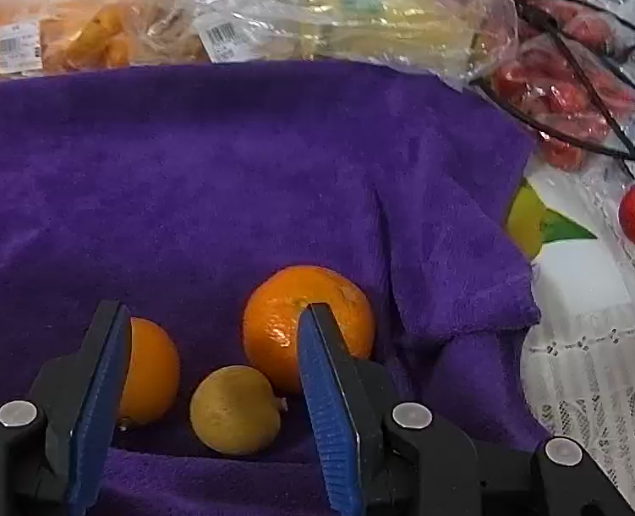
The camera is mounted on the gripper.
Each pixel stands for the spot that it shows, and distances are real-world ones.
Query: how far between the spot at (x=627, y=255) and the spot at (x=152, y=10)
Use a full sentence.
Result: Taking depth into account, the spot at (x=627, y=255) and the spot at (x=152, y=10) are 281 millimeters apart.
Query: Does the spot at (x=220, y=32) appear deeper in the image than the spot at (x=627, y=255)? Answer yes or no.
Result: Yes
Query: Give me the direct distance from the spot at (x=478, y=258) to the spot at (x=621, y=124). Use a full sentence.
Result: The actual distance between the spot at (x=478, y=258) and the spot at (x=621, y=124) is close to 144 millimeters.
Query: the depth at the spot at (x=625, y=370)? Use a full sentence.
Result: The distance from the camera to the spot at (x=625, y=370) is 176 millimeters.
